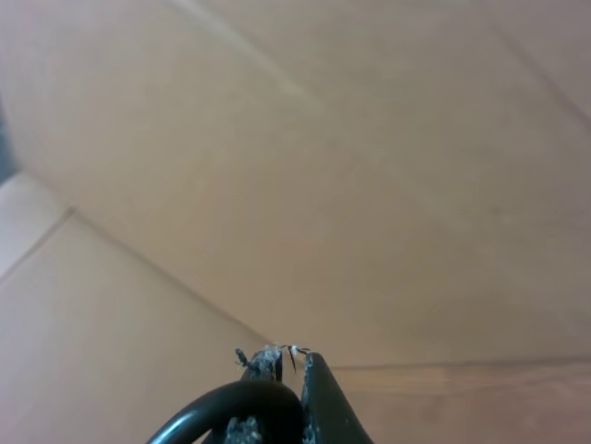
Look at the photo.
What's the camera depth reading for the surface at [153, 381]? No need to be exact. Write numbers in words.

Thirty-seven inches

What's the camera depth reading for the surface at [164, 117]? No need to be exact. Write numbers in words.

Nineteen inches

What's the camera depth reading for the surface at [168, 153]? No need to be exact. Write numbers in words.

Twenty-two inches

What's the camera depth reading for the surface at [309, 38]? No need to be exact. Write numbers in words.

Twelve inches

